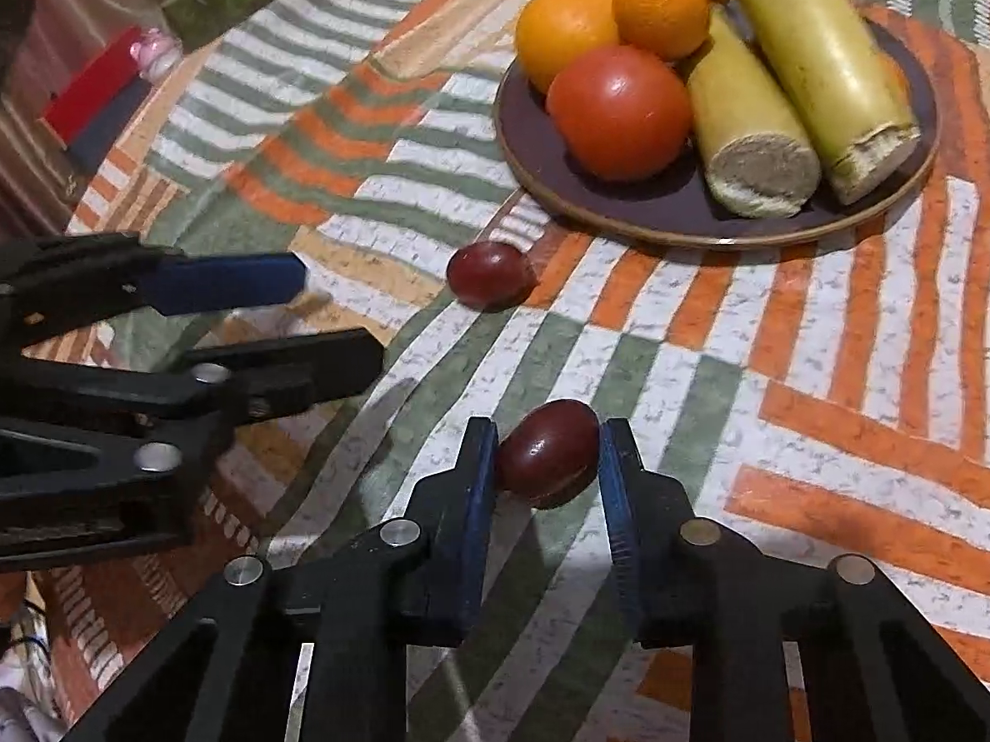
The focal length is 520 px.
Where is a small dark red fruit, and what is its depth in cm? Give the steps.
Position in the image: (489, 276)
Edges: (446, 276), (537, 276)
Apparent span = 537 - 446 = 91 px
Physical span ≈ 2.8 cm
Depth = focal length × physical span / apparent span = 520 × 2.8 / 91 = 16.0 cm
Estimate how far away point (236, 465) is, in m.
0.140
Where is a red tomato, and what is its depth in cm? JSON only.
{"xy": [621, 114], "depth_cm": 15.3}
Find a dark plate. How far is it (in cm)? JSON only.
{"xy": [550, 176], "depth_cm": 18.5}
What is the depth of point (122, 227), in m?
0.264
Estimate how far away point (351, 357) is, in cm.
11.9
